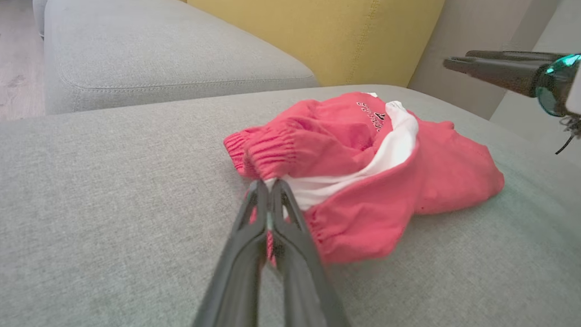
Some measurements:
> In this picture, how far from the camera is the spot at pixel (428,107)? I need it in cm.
~52.5 cm.
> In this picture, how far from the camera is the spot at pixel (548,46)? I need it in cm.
~83.0 cm.
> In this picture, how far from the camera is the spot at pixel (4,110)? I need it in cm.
~82.8 cm.
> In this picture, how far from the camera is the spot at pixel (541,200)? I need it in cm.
~31.7 cm.
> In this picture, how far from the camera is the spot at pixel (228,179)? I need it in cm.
~20.7 cm.
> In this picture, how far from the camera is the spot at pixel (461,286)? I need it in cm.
~18.2 cm.
